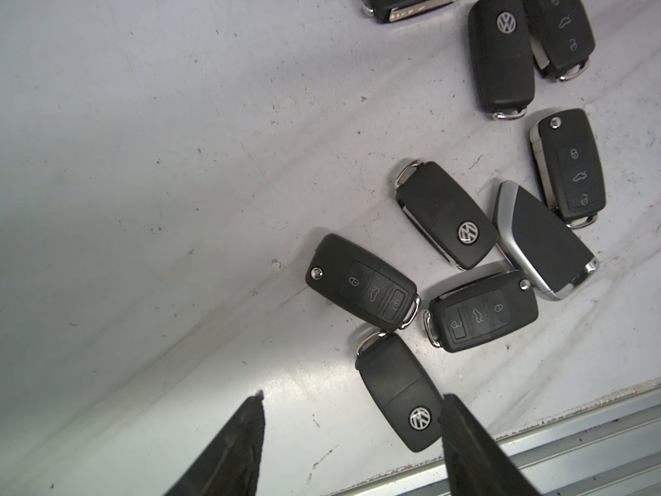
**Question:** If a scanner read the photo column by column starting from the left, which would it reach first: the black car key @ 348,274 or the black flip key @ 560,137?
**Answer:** the black car key

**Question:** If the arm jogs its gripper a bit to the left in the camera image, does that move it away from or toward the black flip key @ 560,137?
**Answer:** away from

